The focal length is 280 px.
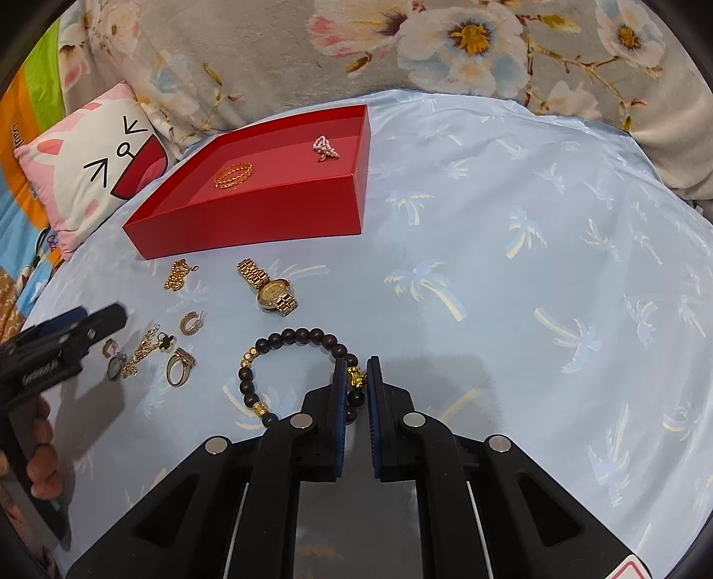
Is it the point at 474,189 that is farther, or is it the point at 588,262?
the point at 474,189

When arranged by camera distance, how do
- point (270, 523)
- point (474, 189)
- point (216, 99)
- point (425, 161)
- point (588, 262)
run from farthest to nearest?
point (216, 99), point (425, 161), point (474, 189), point (588, 262), point (270, 523)

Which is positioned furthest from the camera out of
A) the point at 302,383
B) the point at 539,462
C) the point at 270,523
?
the point at 302,383

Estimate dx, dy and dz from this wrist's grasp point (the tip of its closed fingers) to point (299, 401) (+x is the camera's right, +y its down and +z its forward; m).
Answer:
(-0.030, 0.013, -0.004)

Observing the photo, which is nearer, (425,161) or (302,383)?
(302,383)

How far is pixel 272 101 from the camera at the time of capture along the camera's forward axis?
0.425 metres

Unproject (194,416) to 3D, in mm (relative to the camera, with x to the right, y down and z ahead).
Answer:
(-90, 65, 123)

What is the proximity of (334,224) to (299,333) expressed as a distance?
9.0 centimetres

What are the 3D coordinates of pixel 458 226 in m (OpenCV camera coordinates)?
(0.076, -0.056, 0.194)

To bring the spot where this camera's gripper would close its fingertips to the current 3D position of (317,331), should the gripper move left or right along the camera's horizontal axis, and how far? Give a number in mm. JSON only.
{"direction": "left", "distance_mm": 23}

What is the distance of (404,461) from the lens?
0.064 meters

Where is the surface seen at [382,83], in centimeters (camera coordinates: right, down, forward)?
(4.3, -38.2, 37.8)

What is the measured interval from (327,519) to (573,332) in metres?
0.160

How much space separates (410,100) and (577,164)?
0.293m

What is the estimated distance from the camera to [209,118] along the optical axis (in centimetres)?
45.4

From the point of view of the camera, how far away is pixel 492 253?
6.74 inches

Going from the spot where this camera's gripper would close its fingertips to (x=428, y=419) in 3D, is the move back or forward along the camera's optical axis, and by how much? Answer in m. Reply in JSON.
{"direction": "back", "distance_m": 0.055}

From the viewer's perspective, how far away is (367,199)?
23.4 centimetres

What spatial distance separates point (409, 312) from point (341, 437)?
9.1 cm

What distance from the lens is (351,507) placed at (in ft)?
0.296

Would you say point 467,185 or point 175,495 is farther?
point 467,185

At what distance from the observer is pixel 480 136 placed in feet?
0.928

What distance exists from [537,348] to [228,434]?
0.547 feet

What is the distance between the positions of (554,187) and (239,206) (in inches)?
11.11

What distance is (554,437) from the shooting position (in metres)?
0.092

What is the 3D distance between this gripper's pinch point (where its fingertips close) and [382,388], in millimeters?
38

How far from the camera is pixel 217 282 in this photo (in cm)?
19.1
